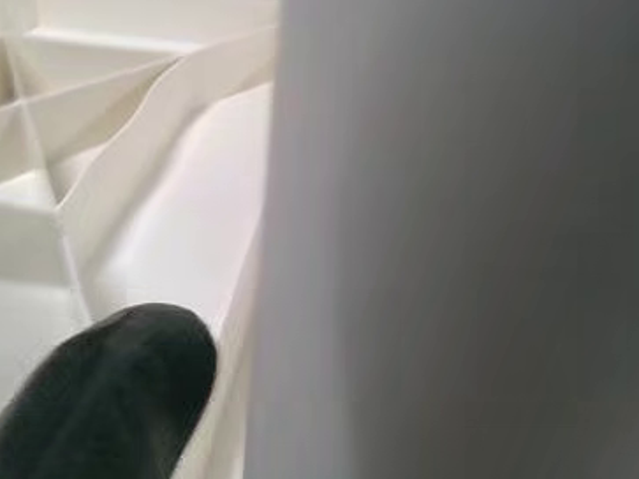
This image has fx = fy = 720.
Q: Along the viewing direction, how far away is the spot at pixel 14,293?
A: Estimated at 0.250 m.
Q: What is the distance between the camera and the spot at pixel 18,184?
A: I'd estimate 0.318 m.
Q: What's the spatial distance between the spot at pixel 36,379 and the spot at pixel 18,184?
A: Approximately 0.268 m.
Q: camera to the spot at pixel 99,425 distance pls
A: I'd say 0.068 m.
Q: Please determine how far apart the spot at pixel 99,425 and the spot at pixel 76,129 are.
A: Approximately 0.307 m.
